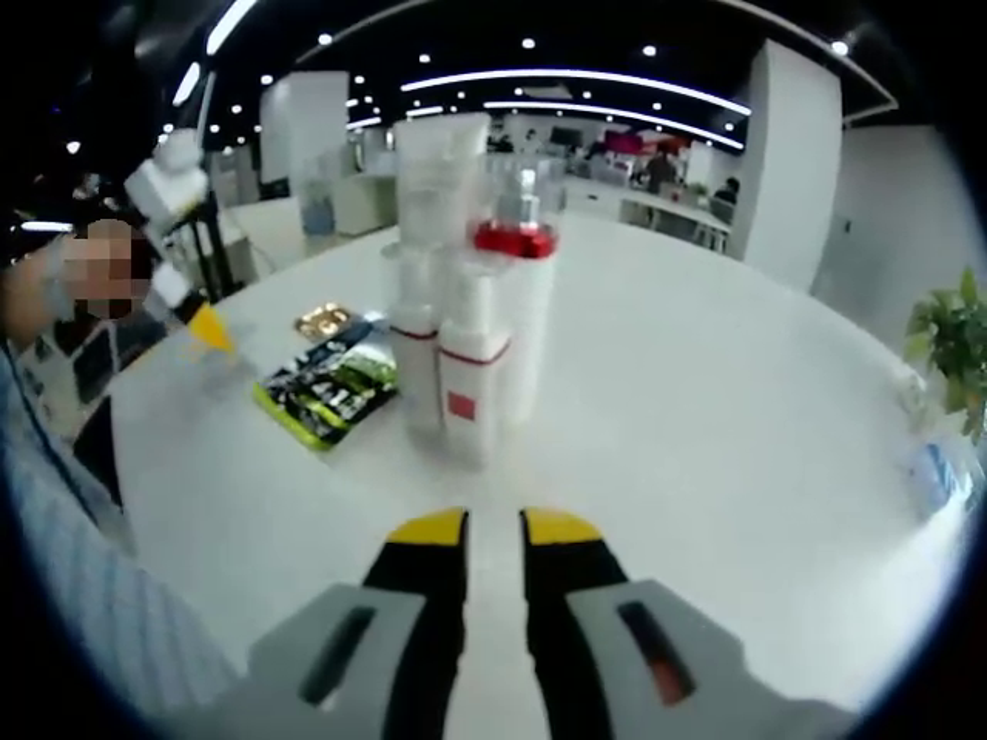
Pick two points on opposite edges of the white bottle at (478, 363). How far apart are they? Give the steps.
Physical span: about 2.9 cm
Opposite edges: (440, 363), (503, 363)
Apparent span = 503 - 440 = 63 px
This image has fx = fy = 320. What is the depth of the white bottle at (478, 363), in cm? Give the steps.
Distance = focal length * physical span / apparent span = 320 * 2.9 / 63 = 14.7 cm
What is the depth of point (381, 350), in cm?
27.8
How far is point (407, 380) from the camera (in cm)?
17.7
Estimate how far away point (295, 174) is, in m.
2.854
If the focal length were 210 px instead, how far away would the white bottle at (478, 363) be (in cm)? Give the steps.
Distance = focal length * physical span / apparent span = 210 * 2.9 / 63 = 9.7 cm
